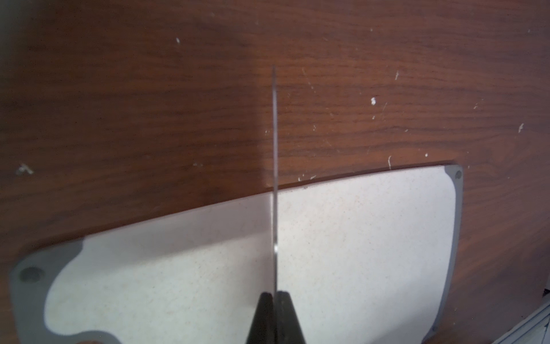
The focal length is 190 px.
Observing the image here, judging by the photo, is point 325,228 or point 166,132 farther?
point 325,228

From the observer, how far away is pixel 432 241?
20.1 cm

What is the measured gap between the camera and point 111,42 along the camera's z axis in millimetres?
88

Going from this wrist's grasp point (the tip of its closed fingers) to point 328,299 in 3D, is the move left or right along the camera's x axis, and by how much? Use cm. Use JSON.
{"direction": "right", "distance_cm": 4.6}

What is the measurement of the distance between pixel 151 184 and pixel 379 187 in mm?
164

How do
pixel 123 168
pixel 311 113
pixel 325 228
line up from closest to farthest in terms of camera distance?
pixel 123 168, pixel 311 113, pixel 325 228

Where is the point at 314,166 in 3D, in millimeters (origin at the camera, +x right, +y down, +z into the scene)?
(28, -11, 136)

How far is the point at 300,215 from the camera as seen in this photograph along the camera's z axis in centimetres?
13.8

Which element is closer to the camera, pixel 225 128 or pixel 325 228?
pixel 225 128

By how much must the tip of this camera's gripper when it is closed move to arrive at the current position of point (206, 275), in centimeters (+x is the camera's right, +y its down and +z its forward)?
(-4.4, 0.5, 2.8)

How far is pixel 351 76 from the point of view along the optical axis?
13.3 centimetres

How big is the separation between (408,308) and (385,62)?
0.755 feet

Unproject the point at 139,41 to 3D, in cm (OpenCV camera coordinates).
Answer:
(-6.4, -6.2, 9.1)

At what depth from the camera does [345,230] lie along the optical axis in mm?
156

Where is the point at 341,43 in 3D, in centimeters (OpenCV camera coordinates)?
(4.3, -8.5, 12.6)

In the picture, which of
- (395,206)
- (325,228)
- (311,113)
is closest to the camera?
(311,113)

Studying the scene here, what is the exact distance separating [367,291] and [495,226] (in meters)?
0.208

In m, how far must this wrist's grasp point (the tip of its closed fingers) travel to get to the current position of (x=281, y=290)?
0.056

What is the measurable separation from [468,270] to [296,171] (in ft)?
0.902

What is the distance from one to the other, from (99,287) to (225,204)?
7.8cm

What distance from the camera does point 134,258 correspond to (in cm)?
10.7

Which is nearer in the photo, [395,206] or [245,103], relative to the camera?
[245,103]

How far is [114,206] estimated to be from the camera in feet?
0.329

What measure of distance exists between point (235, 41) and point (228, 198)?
83 millimetres

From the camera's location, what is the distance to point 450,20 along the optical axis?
0.153 metres

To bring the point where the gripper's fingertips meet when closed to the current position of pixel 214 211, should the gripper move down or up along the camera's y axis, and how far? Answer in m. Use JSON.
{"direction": "up", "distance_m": 0.034}

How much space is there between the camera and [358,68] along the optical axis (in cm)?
13.3
